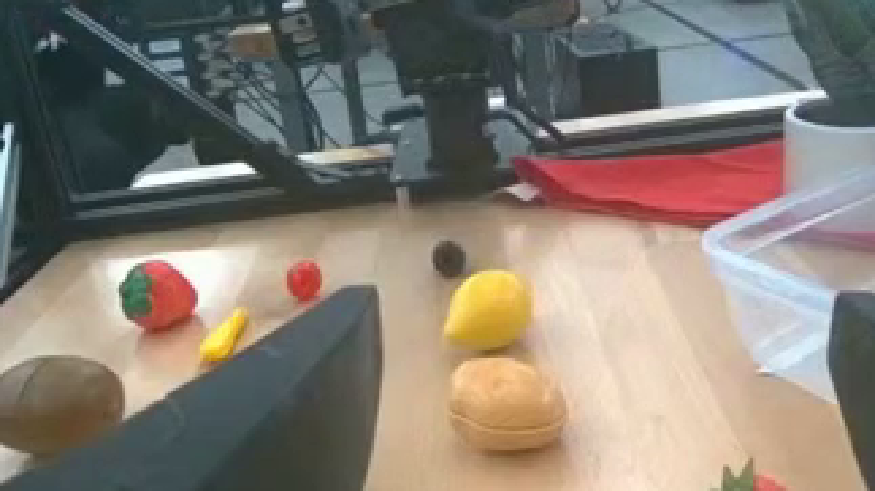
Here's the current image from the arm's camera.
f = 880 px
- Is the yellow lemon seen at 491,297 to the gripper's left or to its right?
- Left.
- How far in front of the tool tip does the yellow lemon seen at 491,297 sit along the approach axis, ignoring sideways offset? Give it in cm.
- About 34.1cm.
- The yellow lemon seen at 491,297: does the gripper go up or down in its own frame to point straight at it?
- Down.
